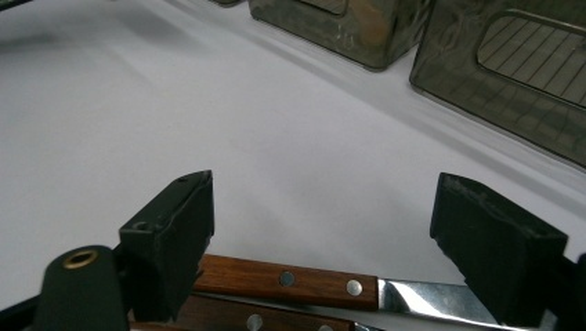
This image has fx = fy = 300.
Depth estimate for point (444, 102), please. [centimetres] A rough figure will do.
approx. 20 cm

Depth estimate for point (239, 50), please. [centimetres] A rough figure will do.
approx. 25 cm

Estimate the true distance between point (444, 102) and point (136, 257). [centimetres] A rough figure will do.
approx. 20 cm

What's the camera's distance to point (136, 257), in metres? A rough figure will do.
approx. 0.06 m

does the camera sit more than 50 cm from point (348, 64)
no

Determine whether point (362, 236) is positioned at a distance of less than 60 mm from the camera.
no

